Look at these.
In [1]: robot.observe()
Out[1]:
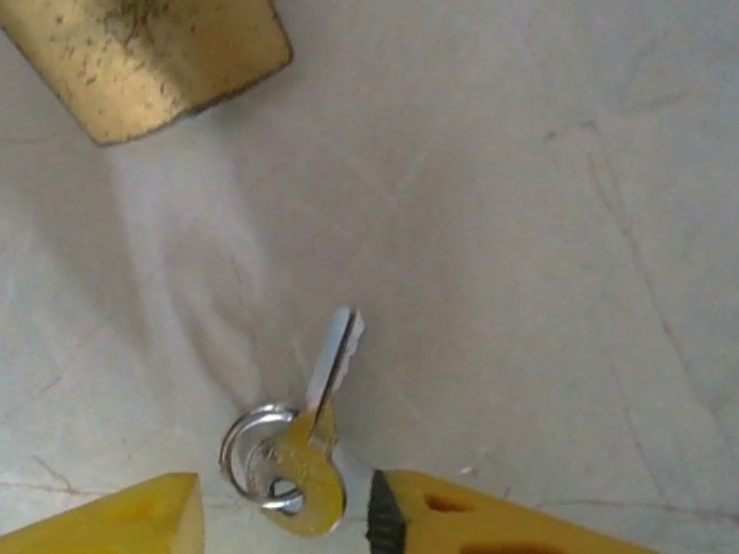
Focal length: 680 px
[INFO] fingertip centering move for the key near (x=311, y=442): right by 3 mm; up by 7 mm
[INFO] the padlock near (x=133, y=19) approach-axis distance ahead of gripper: 13 mm
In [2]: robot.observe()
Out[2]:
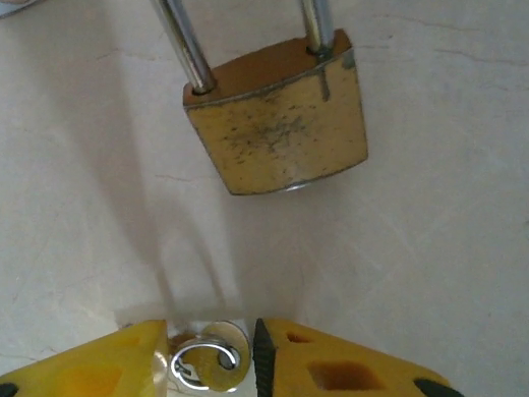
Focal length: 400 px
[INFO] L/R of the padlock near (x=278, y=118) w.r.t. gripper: right
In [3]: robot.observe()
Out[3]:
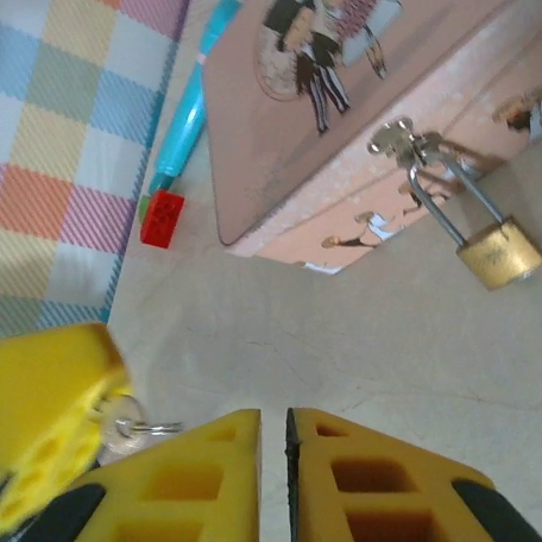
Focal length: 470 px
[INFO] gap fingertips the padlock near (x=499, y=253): 162 mm
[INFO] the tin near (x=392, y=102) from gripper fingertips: 150 mm
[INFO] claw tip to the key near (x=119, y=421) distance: 58 mm
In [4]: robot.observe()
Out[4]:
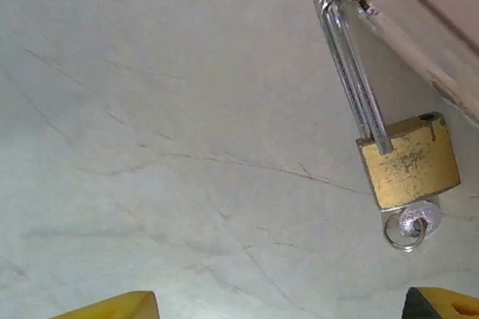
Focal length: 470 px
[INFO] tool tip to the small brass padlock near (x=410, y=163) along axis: 72 mm
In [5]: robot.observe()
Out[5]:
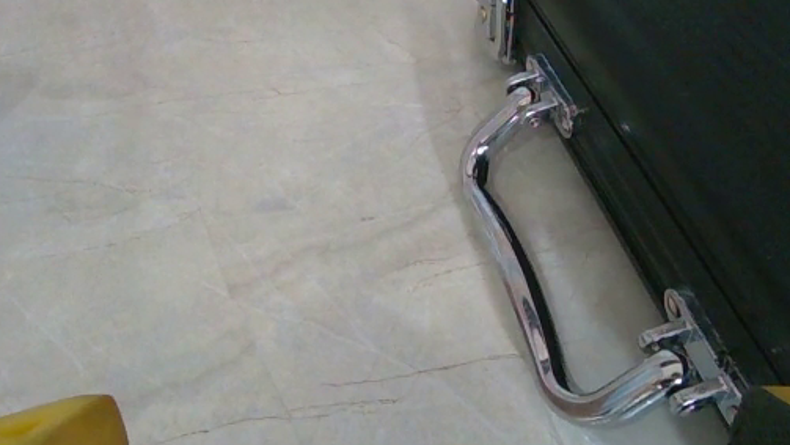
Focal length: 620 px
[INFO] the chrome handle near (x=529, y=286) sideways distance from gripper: right by 30 mm
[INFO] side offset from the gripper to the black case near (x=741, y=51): right by 77 mm
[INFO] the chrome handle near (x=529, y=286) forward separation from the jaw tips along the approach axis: 85 mm
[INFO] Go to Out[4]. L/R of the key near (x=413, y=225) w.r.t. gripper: right
